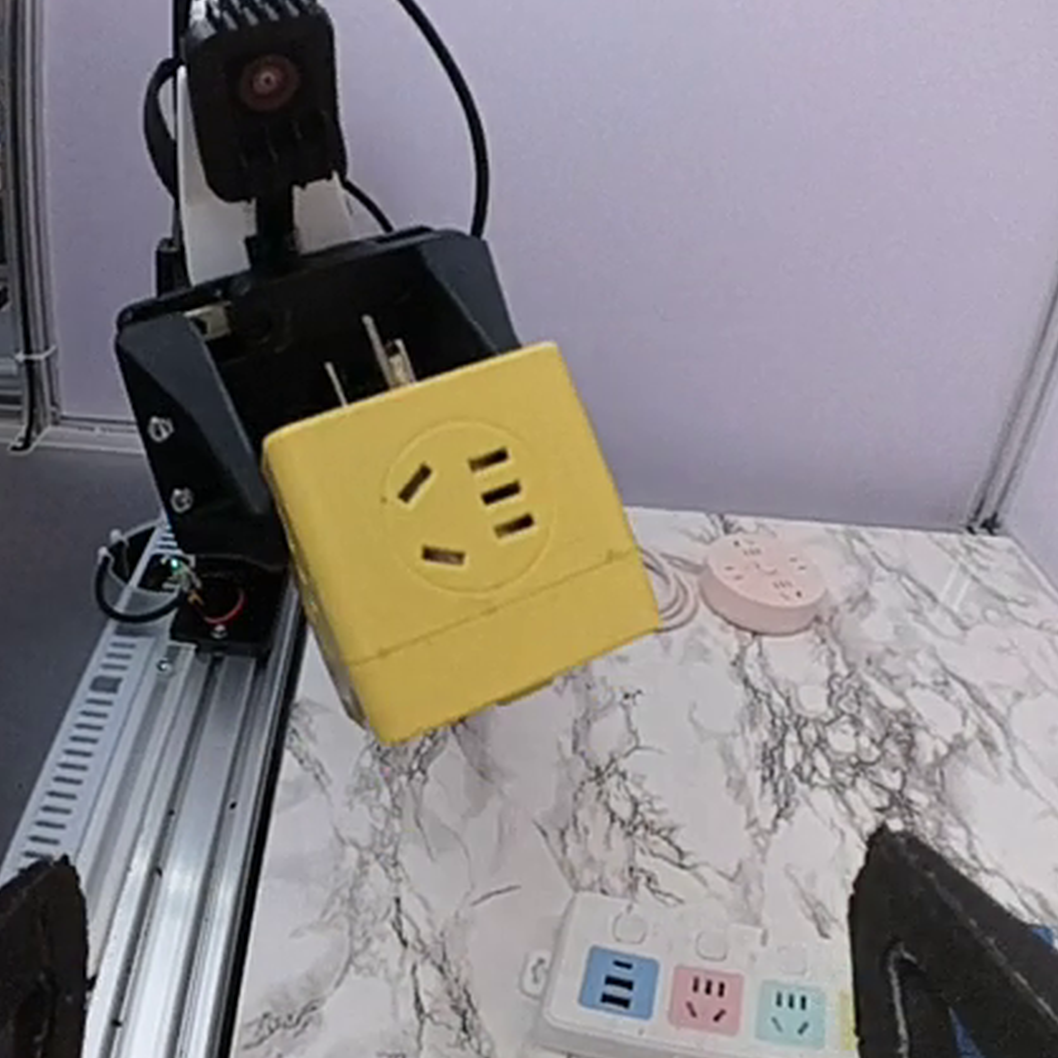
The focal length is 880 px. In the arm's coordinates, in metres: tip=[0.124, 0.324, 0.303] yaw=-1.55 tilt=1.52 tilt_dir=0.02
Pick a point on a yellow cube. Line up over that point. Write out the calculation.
Yellow cube: at (451, 510)
Going straight down, the gripper lands: below the picture
Error right in the picture ≈ -0.001 m
Error up in the picture ≈ 0.075 m
Picture right, in the arm's axes = (cos(yaw), sin(yaw)) = (cos(-1.55), sin(-1.55)) = (0.021, -1.000)
Picture up, in the arm's axes = (-sin(yaw), cos(yaw)) = (1.000, 0.021)
Move = error right × picture right + error up × picture up = -0.001 × (0.021, -1.000) + 0.075 × (1.000, 0.021) = (0.075, 0.003) m
New position = tip + move = (0.124, 0.324) + (0.075, 0.003) = (0.199, 0.327) m
Length of the move = √(0.075² + 0.003²) = 0.075 m
Already lined up (within 0.02 m)? 0.075 ≥ 0.02, so no
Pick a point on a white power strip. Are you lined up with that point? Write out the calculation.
White power strip: at (654, 988)
Going straight down, the gripper lands: below the picture
Error right in the picture ≈ 0.122 m
Error up in the picture ≈ 0.132 m
Picture right, in the arm's axes = (cos(yaw), sin(yaw)) = (cos(-1.55), sin(-1.55)) = (0.021, -1.000)
Picture up, in the arm's axes = (-sin(yaw), cos(yaw)) = (1.000, 0.021)
Move = error right × picture right + error up × picture up = 0.122 × (0.021, -1.000) + 0.132 × (1.000, 0.021) = (0.135, -0.119) m
New position = tip + move = (0.124, 0.324) + (0.135, -0.119) = (0.259, 0.205) m
Length of the move = √(0.135² + (-0.119)²) = 0.180 m
Lined up (within 0.02 m)? 0.180 ≥ 0.02, so no
